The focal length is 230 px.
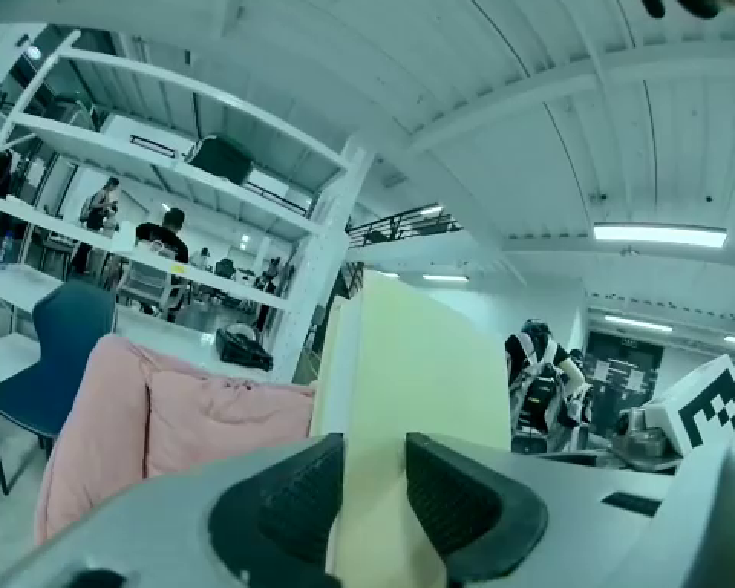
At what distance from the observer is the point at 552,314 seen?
311.5cm

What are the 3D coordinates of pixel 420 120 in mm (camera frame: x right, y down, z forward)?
(447, -1540, 1788)

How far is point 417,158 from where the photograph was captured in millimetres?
2093

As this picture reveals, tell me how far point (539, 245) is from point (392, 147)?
2206 mm

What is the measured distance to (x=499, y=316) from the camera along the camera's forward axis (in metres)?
3.775

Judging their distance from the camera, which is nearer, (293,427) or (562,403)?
(293,427)

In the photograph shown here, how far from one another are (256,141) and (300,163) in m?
0.294

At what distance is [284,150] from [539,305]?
159.60 inches

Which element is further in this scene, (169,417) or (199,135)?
(199,135)

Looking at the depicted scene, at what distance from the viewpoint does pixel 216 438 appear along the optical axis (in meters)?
0.345

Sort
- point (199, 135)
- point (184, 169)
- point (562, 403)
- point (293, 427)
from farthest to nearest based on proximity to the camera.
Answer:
point (199, 135), point (562, 403), point (184, 169), point (293, 427)

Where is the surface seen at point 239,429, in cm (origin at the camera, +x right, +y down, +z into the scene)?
(-25.9, 26.5, 38.1)

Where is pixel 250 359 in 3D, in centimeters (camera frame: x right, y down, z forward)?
(-60.9, 32.6, 109.0)

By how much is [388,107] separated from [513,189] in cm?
146.9

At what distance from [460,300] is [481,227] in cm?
203.2

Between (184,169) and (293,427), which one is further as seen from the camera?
(184,169)

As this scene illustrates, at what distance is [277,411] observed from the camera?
449 mm

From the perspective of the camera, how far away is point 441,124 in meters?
1.634

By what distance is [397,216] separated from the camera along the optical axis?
5.712 m

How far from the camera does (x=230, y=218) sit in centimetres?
142.4

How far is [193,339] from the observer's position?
1.177 m

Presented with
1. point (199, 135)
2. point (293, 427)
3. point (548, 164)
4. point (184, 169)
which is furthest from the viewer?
point (548, 164)

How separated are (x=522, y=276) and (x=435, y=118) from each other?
3.065 m
